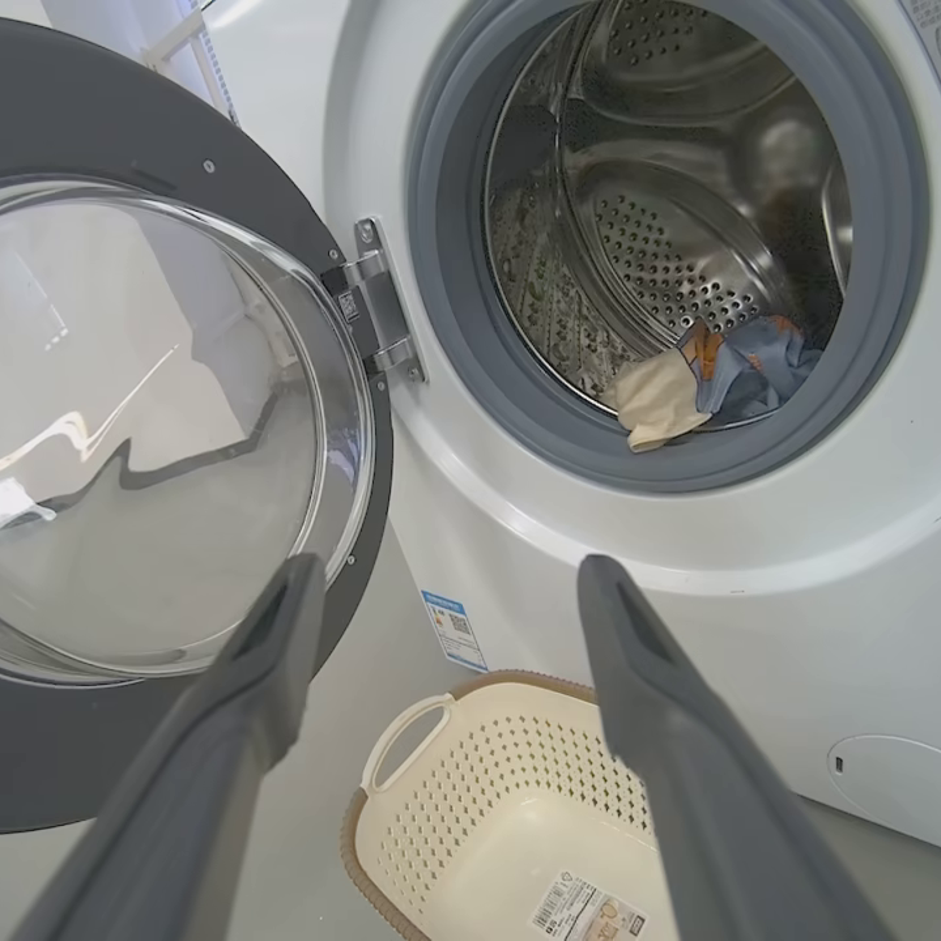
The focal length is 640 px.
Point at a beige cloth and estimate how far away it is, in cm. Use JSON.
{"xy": [655, 390], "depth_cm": 50.2}
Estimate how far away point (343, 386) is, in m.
0.484
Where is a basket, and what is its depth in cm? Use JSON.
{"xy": [498, 847], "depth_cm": 54.0}
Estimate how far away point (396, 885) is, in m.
0.478
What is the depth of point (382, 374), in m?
0.516
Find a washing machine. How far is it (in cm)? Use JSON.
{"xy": [4, 298], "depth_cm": 32.4}
